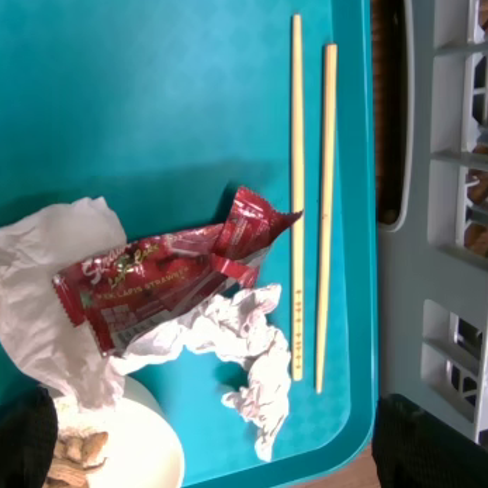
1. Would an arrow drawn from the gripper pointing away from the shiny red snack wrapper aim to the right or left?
right
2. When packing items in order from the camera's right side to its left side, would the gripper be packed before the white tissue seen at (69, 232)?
yes
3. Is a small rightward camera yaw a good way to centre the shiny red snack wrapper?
no
